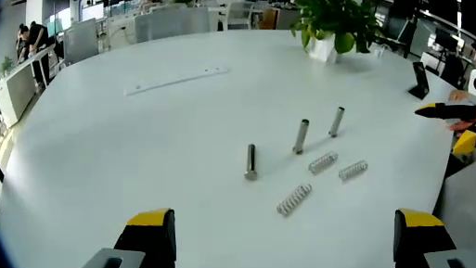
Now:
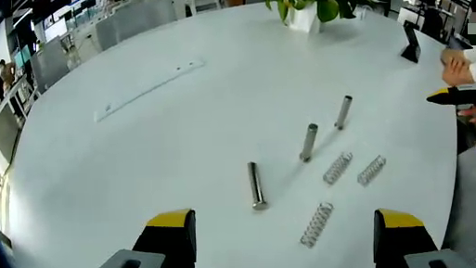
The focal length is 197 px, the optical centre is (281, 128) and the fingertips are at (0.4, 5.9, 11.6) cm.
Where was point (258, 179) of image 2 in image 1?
[255, 157]
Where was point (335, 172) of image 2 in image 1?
[320, 165]
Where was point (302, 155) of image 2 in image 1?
[295, 148]
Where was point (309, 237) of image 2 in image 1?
[285, 208]
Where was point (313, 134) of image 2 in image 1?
[305, 128]
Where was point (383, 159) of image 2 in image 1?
[365, 165]
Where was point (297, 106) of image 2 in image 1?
[300, 114]
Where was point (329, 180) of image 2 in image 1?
[313, 170]
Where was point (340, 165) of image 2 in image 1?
[326, 161]
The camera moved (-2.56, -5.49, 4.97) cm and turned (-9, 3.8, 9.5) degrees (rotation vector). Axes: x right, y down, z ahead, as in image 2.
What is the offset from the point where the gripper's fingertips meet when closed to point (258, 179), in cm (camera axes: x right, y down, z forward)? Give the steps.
Same point in image 1: (255, 157)
Lens distortion: small
Corrected for the turn = (255, 157) rotated by (9, -3.8, -9.5) degrees = (245, 131)
Disparity in y = 131 - 179 = -48 px
Pixels from centre = 131 - 128 = 3 px
Depth = (focal length · move down - pixels from centre · move ahead) / disparity = (197 · (-5.49) - 3 · 4.97) / (-48) = (-1081.53 - 14.91) / (-48) = -1096.44 / (-48) = 22.8 cm
Right of the camera ≈ -2.6 cm
Down from the camera ≈ 6.1 cm
Offset = (right, down, depth) - fingertips = (-2.6, 6.1, 22.8) - (0.4, 5.9, 11.6) = (-3.0, 0.2, 11.2) cm
Would the fingertips close on that exact spot? no
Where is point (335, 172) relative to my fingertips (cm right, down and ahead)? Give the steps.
Same point in image 1: (320, 165)
Lens distortion: small
Corrected for the turn = (320, 165) rotated by (9, -3.8, -9.5) degrees = (309, 128)
Disparity in y = 128 - 172 = -44 px
Pixels from centre = 128 - 128 = 0 px
Depth = (focal length · move down - pixels from centre · move ahead) / disparity = (197 · (-5.49) - 0 · 4.97) / (-44) = (-1081.53 - 0) / (-44) = -1081.53 / (-44) = 24.6 cm
Right of the camera ≈ 7.1 cm
Down from the camera ≈ 5.8 cm
Offset = (right, down, depth) - fingertips = (7.1, 5.8, 24.6) - (0.4, 5.9, 11.6) = (6.7, -0.1, 13.0) cm
Would the fingertips close on that exact spot? no
